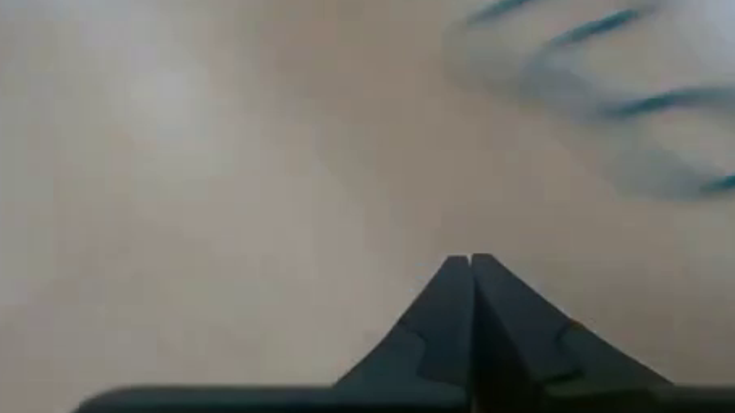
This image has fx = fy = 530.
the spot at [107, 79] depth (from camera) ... 14.7 cm.
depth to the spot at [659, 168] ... 12.2 cm.
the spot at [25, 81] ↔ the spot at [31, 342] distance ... 7.6 cm.
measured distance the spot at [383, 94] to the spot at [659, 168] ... 7.2 cm.
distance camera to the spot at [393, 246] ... 11.8 cm.
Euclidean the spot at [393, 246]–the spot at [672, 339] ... 6.2 cm.
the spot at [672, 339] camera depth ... 10.3 cm.
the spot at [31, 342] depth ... 11.2 cm.
